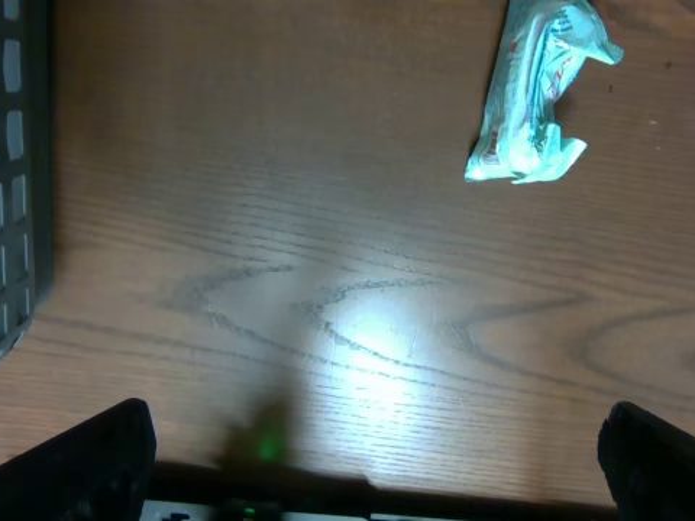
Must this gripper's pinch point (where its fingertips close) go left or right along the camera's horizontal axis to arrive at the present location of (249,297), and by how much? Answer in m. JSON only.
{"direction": "left", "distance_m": 0.077}

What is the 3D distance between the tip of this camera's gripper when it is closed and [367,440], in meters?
0.32

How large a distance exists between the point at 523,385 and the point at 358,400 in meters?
0.13

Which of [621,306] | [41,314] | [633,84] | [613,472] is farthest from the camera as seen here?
[41,314]

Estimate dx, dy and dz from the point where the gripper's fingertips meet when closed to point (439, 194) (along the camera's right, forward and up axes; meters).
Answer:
(0.059, 0.227, 0.079)

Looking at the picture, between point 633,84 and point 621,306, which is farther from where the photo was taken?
point 621,306

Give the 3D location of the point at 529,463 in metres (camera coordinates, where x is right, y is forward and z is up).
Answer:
(0.157, 0.395, -0.176)

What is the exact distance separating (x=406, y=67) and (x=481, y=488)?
0.35 m

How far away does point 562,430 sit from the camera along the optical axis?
1.252ft

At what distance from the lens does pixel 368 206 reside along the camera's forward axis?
32.7cm

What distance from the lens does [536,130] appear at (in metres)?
0.26

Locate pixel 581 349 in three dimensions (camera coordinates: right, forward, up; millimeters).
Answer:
(182, 355, -69)

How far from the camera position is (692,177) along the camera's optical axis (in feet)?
1.01

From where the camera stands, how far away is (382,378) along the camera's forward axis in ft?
1.22

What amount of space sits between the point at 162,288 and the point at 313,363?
12.7 centimetres

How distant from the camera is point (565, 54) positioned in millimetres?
260

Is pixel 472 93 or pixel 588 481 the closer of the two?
pixel 472 93

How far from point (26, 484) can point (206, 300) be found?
29.7cm

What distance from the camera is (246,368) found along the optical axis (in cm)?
37.6

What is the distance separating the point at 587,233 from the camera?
0.33 metres

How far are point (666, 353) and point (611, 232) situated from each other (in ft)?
0.38

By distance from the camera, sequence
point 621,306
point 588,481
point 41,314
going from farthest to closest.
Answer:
1. point 588,481
2. point 41,314
3. point 621,306

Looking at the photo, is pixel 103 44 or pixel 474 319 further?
pixel 474 319

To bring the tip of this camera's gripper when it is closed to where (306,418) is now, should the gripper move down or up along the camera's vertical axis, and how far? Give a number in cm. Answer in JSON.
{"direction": "down", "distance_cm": 9.7}

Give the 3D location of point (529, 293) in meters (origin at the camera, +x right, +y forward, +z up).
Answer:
(0.135, 0.342, -0.024)

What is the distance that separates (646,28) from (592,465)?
0.34 m

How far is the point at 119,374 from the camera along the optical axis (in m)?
0.38
